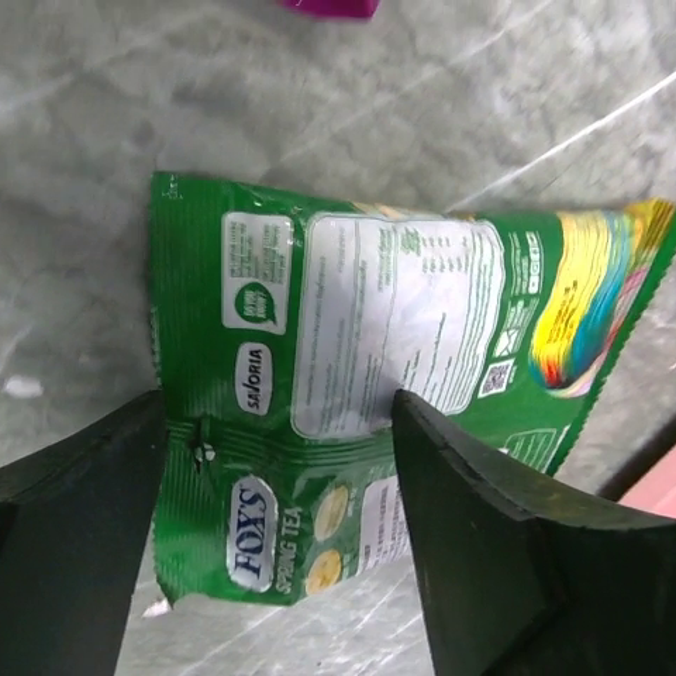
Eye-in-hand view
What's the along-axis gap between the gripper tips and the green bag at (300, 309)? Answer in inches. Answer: 0.2 inches.
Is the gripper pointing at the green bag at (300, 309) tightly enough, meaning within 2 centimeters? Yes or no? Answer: No.
